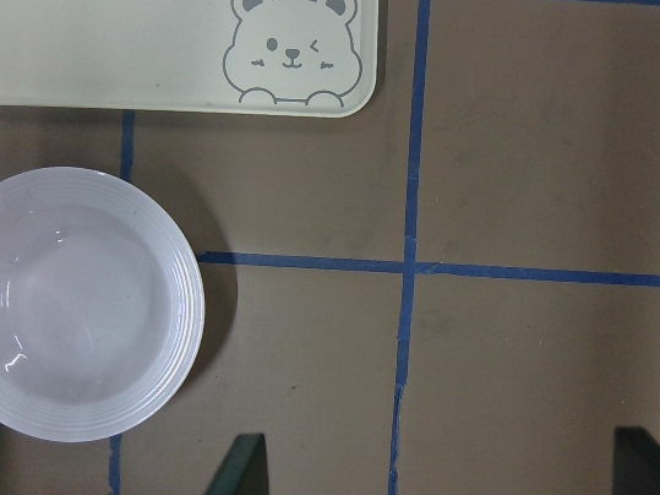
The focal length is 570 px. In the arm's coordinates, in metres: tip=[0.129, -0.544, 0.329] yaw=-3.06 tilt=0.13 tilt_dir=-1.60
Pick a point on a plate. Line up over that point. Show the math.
Plate: at (102, 292)
Spot straight below the gripper: (405, 310)
Offset right in the image ≈ -0.257 m
Offset up in the image ≈ 0.022 m
Image right, in the arm's axes = (cos(yaw), sin(yaw)) = (cos(-3.06), sin(-3.06)) = (-0.997, -0.082)
Image up, in the arm's axes = (-sin(yaw), cos(yaw)) = (0.082, -0.997)
Move = offset right * image right + offset up * image up = -0.257 * (-0.997, -0.082) + 0.022 * (0.082, -0.997) = (0.258, -0.001) m
New position = tip + move = (0.129, -0.544) + (0.258, -0.001) = (0.387, -0.545) m
Length of the move = sqrt(0.258^2 + (-0.001)^2) = 0.258 m
Lined up before moving (within 0.02 m)? 0.258 >= 0.02, so no
